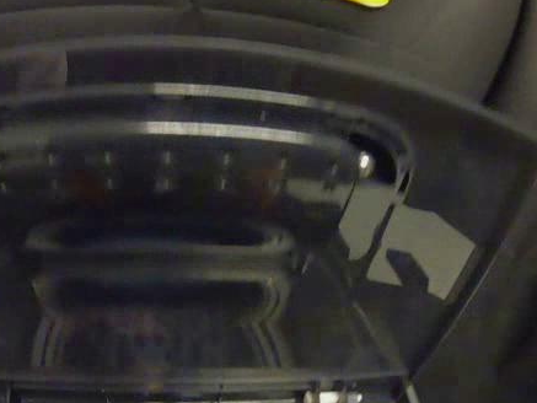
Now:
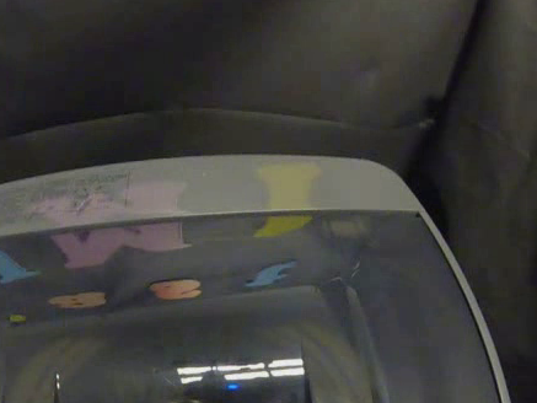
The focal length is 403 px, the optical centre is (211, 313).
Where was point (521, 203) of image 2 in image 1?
[503, 297]
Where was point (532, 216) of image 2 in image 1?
[512, 312]
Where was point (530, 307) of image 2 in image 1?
[497, 397]
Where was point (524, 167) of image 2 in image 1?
[511, 263]
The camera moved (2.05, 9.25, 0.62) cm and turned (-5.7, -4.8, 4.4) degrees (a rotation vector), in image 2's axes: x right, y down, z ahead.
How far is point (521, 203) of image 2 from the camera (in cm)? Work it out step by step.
Match in image 1: (503, 297)
Lens distortion: too large to triangulate
Estimated depth ~ 53.0 cm
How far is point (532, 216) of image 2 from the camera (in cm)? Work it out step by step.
Match in image 1: (512, 312)
Lens distortion: too large to triangulate
Estimated depth ~ 51.8 cm
